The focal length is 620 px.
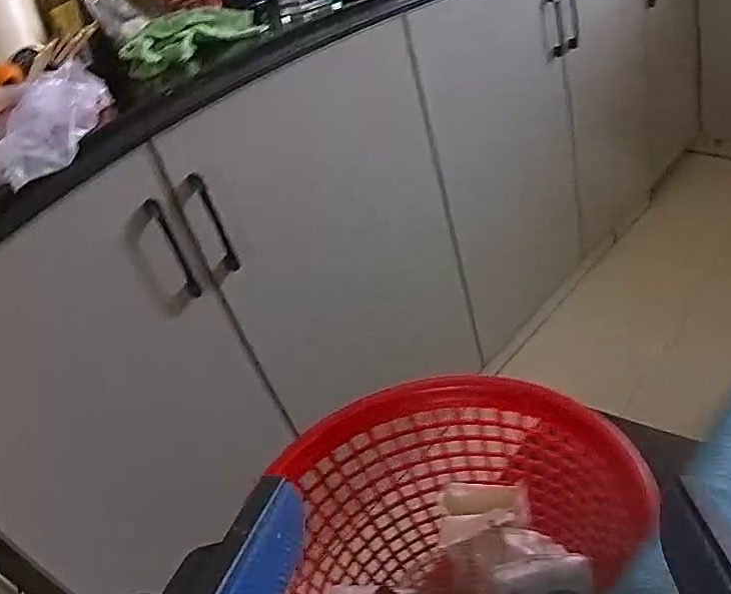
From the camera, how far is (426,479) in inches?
14.42

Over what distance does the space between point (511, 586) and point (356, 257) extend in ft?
2.007

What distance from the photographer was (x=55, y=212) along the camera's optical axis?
0.554m

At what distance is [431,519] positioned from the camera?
0.377 meters

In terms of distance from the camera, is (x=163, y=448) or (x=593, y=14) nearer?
(x=163, y=448)

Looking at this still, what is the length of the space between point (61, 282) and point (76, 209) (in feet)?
0.244

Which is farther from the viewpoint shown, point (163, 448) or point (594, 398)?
point (594, 398)

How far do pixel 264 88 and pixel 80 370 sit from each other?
37.3 centimetres

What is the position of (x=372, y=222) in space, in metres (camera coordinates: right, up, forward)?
(0.008, 0.104, 0.865)

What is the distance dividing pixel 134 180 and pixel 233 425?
1.133ft

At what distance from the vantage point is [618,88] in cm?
124.0

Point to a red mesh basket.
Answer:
(388, 449)

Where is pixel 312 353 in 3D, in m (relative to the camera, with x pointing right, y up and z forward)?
(-0.074, -0.077, 0.855)

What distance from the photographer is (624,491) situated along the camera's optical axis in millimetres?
259

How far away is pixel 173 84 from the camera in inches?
24.38

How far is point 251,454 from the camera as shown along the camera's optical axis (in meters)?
0.820

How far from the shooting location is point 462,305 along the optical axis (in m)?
1.070

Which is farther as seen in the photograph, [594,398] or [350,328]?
[594,398]
